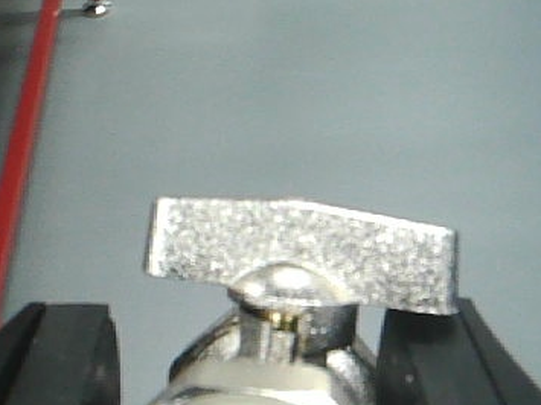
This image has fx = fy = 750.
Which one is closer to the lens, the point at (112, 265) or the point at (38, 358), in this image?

the point at (38, 358)

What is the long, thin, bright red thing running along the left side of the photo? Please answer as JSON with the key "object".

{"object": "a red pipe or rod"}

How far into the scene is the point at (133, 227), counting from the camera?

about 1.54 meters

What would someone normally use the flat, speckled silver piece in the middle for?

It looks like a handle that is turned by hand to open or close a valve.

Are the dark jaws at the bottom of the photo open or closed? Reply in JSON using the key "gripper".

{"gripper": "open"}

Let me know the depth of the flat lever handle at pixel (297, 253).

about 0.12 meters

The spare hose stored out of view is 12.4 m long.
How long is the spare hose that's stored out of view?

12.4 m

